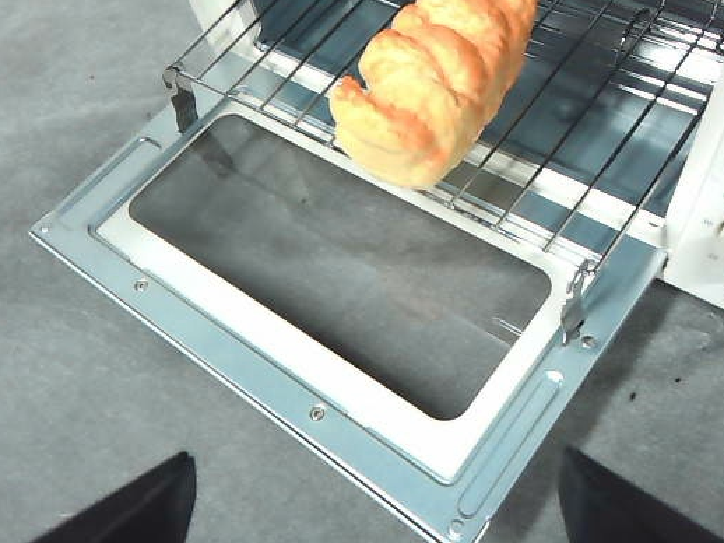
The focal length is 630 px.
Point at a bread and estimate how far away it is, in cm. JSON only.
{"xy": [440, 69], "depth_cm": 24.8}
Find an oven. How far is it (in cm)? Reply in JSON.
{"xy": [415, 330], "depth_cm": 33.5}
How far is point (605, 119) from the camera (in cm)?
36.4
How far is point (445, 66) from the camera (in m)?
0.248
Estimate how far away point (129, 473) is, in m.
0.325
